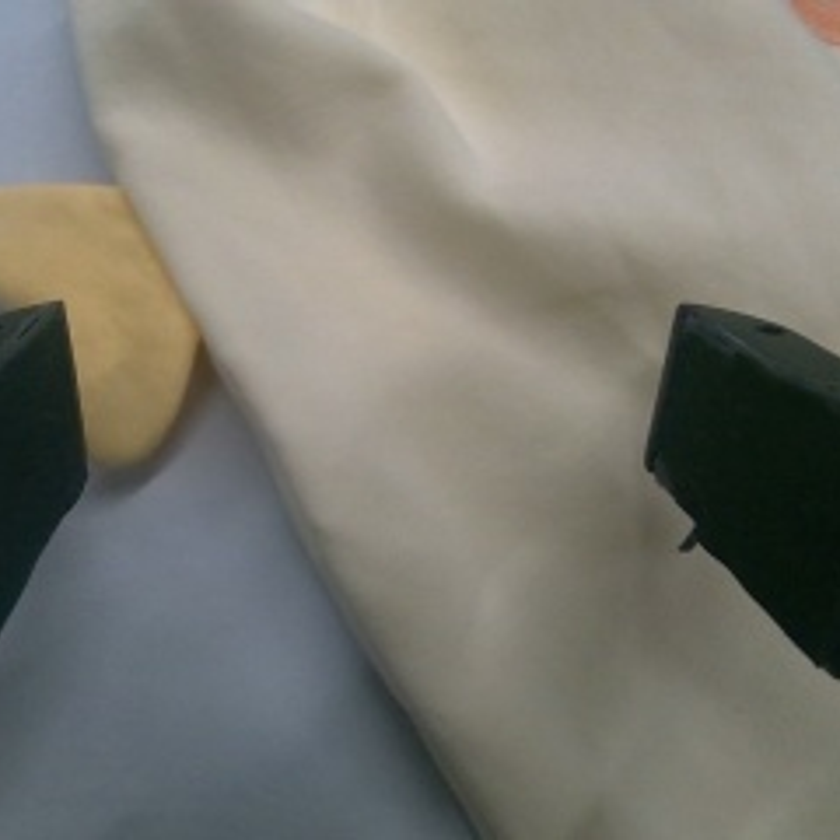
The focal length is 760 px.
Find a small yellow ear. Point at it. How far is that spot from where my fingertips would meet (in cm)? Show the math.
Where the fingertips would meet: pixel (348, 387), depth ≈ 10.8 cm
Small yellow ear: pixel (89, 316), depth ≈ 10.7 cm
Forward = object depth - fingertip depth = 10.7 - 10.8 = -0.1 cm
Right of the fingertips ≈ -3.7 cm
Down from the fingertips ≈ -1.0 cm
Distance = sqrt(forward^2 + right^2 + down^2) = sqrt((-0.1)^2 + (-3.7)^2 + (-1.0)^2) = 3.8 cm
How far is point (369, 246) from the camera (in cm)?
11.6
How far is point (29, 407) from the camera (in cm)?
8.7
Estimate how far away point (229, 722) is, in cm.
10.7
